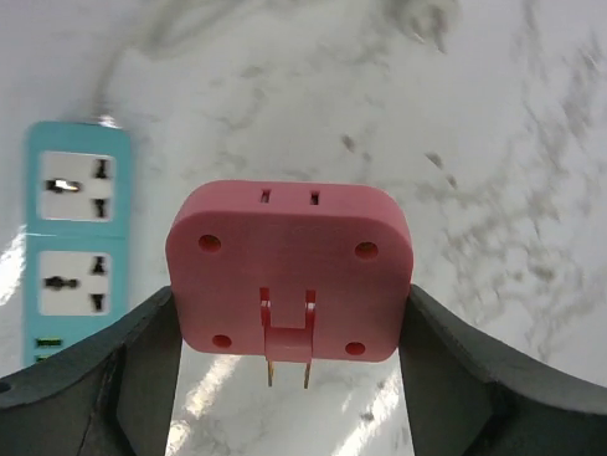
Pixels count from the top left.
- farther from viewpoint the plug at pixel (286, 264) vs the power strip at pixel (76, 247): the power strip
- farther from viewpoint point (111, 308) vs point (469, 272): point (469, 272)
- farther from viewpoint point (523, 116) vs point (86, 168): point (523, 116)
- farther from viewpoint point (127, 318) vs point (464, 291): point (464, 291)
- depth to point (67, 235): 24.2 centimetres
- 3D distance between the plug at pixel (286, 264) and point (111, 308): 16.4 centimetres
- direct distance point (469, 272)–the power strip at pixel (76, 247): 25.6 centimetres
